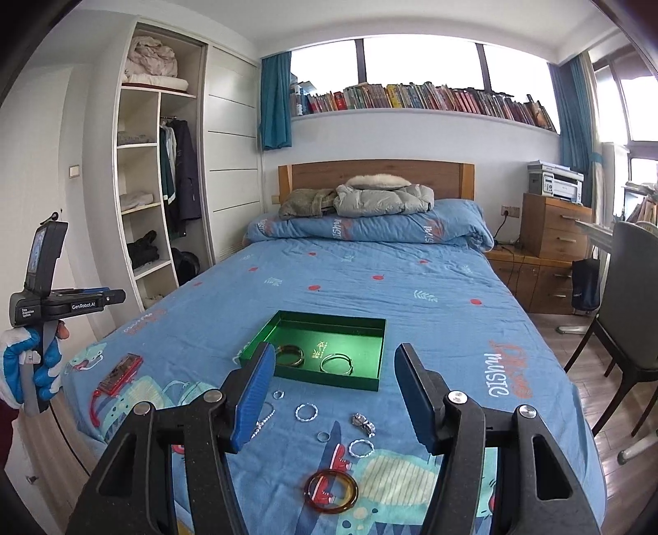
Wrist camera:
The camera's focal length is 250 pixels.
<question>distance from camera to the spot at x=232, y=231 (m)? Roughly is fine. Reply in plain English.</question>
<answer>Looks like 1.8 m.</answer>
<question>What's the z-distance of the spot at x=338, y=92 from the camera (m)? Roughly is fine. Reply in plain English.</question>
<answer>The depth is 1.7 m.</answer>
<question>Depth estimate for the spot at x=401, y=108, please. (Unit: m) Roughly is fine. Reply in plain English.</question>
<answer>I'd estimate 1.6 m.</answer>
